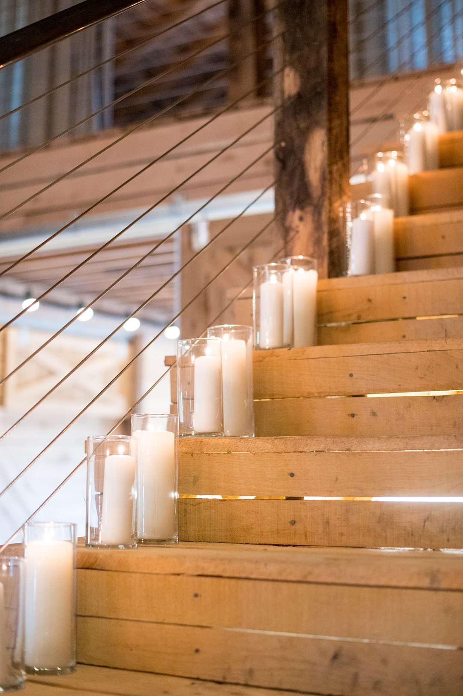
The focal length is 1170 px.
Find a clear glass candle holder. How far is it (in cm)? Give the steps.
Pixel: (49, 597)
Edge pixels: (49, 673), (51, 522)
Size in pixels = √((51 - 49)² + (673 - 522)²) = 151 px
True size ≈ 24.5 cm
Depth = focal length · true size / size in pixels = 1170 · 24.5 / 151 = 189.8 cm
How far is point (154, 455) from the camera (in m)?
2.16
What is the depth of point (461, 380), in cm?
237.5
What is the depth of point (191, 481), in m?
2.28
